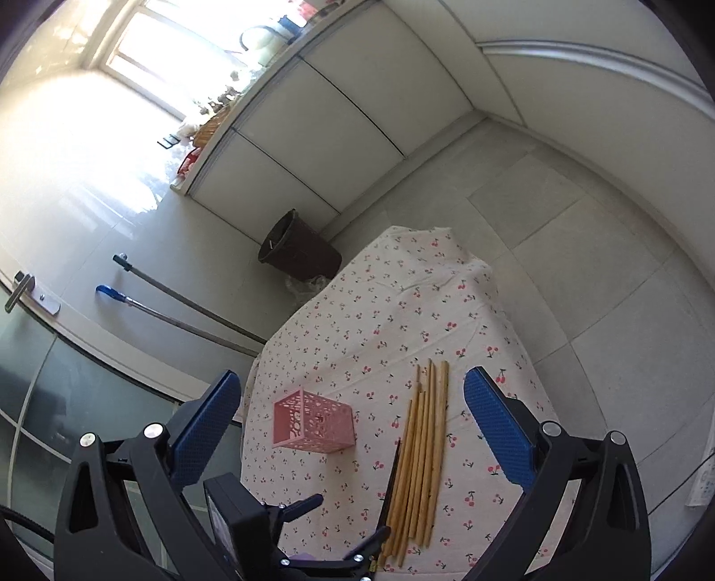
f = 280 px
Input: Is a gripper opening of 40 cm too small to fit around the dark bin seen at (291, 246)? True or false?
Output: False
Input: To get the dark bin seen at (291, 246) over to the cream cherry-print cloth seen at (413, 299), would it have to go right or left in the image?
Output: Right
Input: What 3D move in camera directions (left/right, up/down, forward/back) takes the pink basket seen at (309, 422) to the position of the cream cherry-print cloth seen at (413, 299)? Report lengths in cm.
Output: Right: 15.2 cm, up: 15.8 cm and forward: 9.6 cm
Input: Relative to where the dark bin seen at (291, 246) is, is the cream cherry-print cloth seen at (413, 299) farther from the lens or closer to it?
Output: Closer
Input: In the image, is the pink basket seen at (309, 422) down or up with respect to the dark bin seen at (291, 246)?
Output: Down
